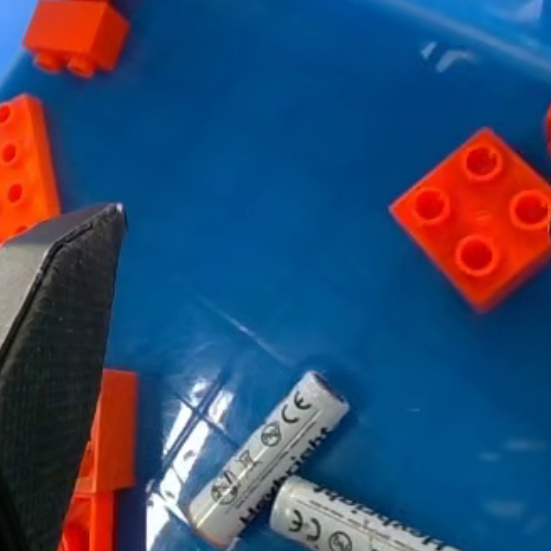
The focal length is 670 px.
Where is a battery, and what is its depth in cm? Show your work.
Position in the image: (297, 425)
Endpoints: (200, 534), (329, 389)
Apparent size = √((329 - 200)² + (534 - 389)²) = 194 px
Real size ≈ 4.7 cm
Distance from the camera = focal length · real size / apparent size = 670 · 4.7 / 194 = 16.2 cm
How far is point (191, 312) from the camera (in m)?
0.18
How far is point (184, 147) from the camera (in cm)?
20.2
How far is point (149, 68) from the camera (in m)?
0.22
